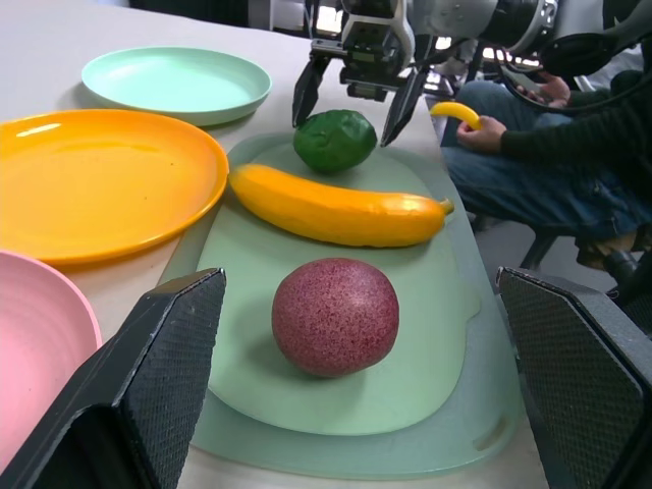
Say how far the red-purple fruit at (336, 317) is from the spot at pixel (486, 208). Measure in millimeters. 870 millimetres
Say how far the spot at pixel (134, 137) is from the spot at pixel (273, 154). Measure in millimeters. 122 millimetres
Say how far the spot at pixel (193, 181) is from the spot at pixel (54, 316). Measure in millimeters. 149 millimetres
